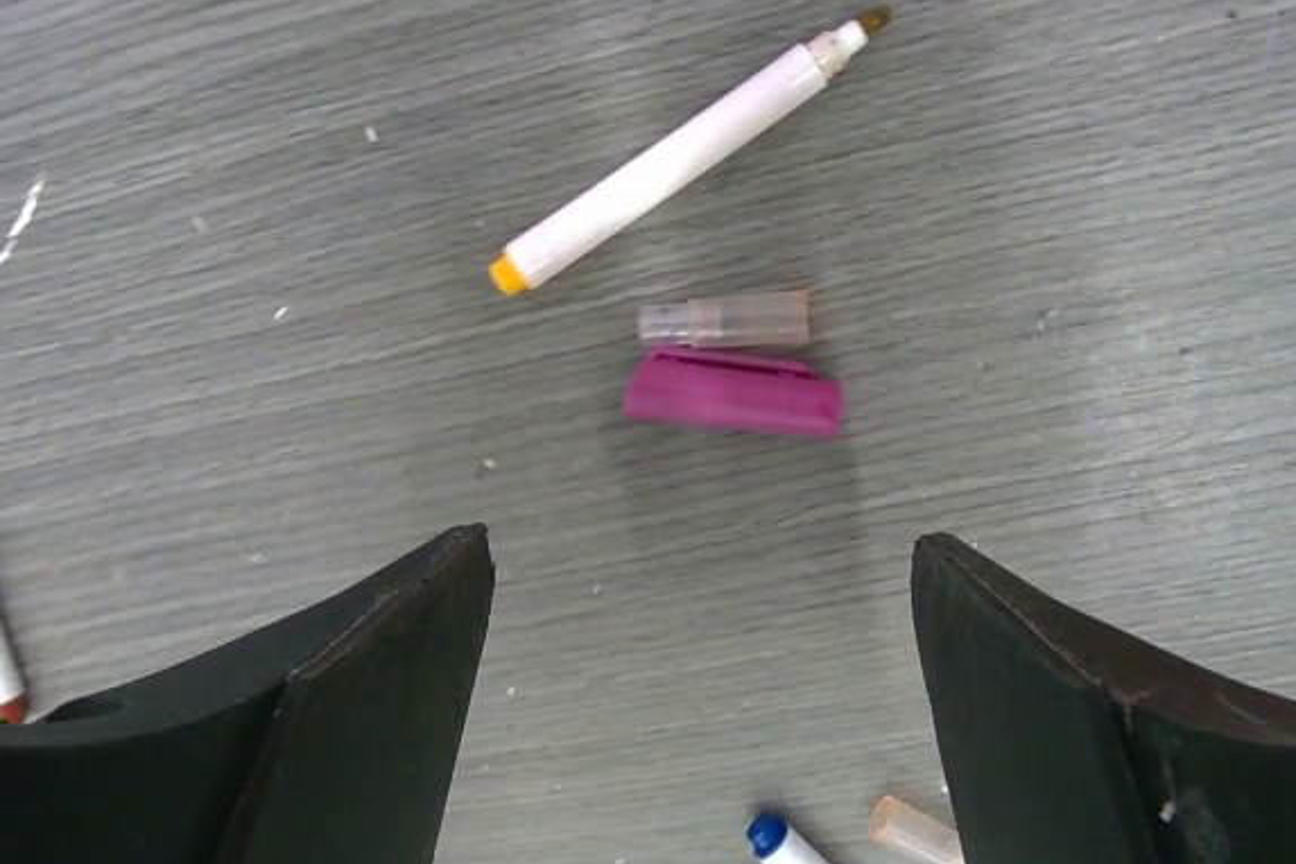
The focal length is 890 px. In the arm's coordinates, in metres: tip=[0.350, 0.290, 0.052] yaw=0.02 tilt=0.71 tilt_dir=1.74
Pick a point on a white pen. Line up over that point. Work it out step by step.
White pen: at (806, 66)
Going straight down, the gripper lands at: (724, 499)
Error right in the picture ≈ 0.017 m
Error up in the picture ≈ 0.083 m
Picture right, in the arm's axes = (cos(yaw), sin(yaw)) = (cos(0.02), sin(0.02)) = (1.000, 0.020)
Picture up, in the arm's axes = (-sin(yaw), cos(yaw)) = (-0.020, 1.000)
Move = error right × picture right + error up × picture up = 0.017 × (1.000, 0.020) + 0.083 × (-0.020, 1.000) = (0.015, 0.083) m
New position = tip + move = (0.350, 0.290) + (0.015, 0.083) = (0.365, 0.373) m
Length of the move = √(0.015² + 0.083²) = 0.084 m
Lined up to begin with (within 0.02 m)? 0.084 ≥ 0.02, so no
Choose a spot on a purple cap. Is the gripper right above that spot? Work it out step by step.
Purple cap: at (695, 387)
Going straight down, the gripper lands at: (724, 499)
Error right in the picture ≈ -0.004 m
Error up in the picture ≈ 0.025 m
Picture right, in the arm's axes = (cos(yaw), sin(yaw)) = (cos(0.02), sin(0.02)) = (1.000, 0.020)
Picture up, in the arm's axes = (-sin(yaw), cos(yaw)) = (-0.020, 1.000)
Move = error right × picture right + error up × picture up = -0.004 × (1.000, 0.020) + 0.025 × (-0.020, 1.000) = (-0.005, 0.025) m
New position = tip + move = (0.350, 0.290) + (-0.005, 0.025) = (0.345, 0.315) m
Length of the move = √((-0.005)² + 0.025²) = 0.025 m
Lined up (within 0.02 m)? 0.025 ≥ 0.02, so no
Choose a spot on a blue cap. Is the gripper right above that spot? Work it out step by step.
Blue cap: at (765, 831)
Going straight down, the gripper lands at: (724, 499)
Error right in the picture ≈ 0.010 m
Error up in the picture ≈ -0.074 m
Picture right, in the arm's axes = (cos(yaw), sin(yaw)) = (cos(0.02), sin(0.02)) = (1.000, 0.020)
Picture up, in the arm's axes = (-sin(yaw), cos(yaw)) = (-0.020, 1.000)
Move = error right × picture right + error up × picture up = 0.010 × (1.000, 0.020) + (-0.074) × (-0.020, 1.000) = (0.011, -0.074) m
New position = tip + move = (0.350, 0.290) + (0.011, -0.074) = (0.361, 0.216) m
Length of the move = √(0.011² + (-0.074)²) = 0.075 m
Lined up (within 0.02 m)? 0.075 ≥ 0.02, so no
